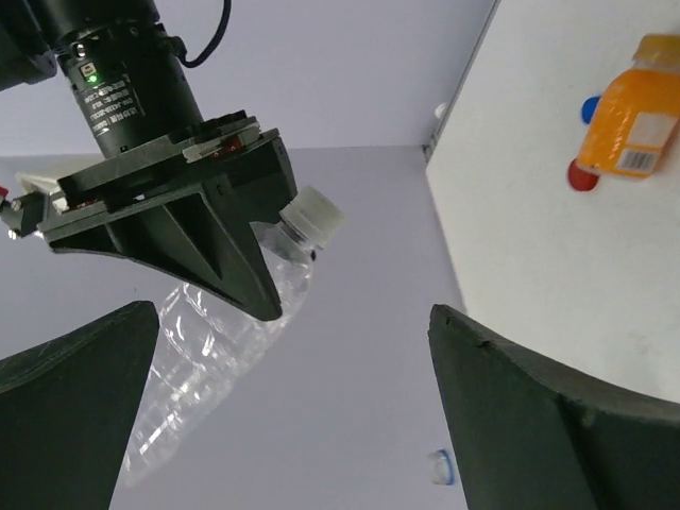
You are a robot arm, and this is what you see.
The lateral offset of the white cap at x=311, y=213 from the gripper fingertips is 0.6 cm to the right.
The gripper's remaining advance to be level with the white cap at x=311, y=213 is 9.3 cm.
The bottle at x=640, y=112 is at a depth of 38.9 cm.
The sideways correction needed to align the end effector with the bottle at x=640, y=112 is 28.7 cm to the right.
